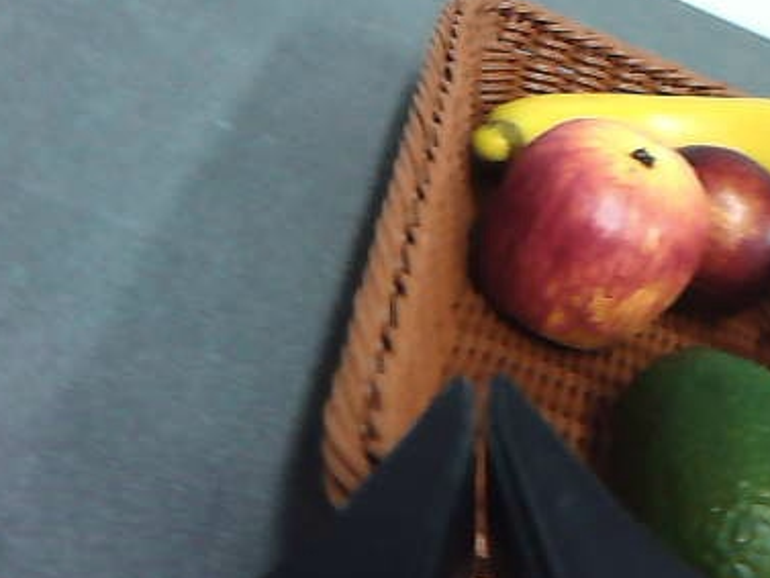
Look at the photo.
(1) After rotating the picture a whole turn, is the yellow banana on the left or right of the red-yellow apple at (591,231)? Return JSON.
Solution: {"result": "right"}
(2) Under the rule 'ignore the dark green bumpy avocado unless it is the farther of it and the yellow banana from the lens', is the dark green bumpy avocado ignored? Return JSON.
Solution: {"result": "yes"}
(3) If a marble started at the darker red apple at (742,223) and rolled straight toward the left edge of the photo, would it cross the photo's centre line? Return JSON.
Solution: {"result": "yes"}
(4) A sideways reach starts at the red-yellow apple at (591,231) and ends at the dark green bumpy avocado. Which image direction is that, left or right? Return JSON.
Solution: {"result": "right"}
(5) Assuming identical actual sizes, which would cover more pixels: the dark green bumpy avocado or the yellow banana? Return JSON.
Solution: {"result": "the dark green bumpy avocado"}
